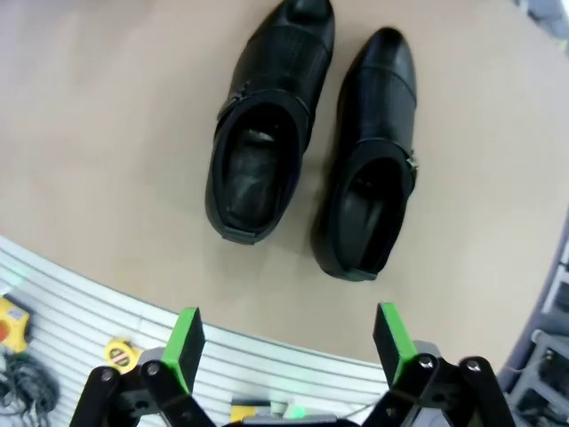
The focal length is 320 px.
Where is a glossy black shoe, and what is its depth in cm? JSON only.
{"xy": [370, 186], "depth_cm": 27.0}
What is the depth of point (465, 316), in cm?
39.7
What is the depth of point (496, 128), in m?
0.360
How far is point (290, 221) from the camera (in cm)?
34.6
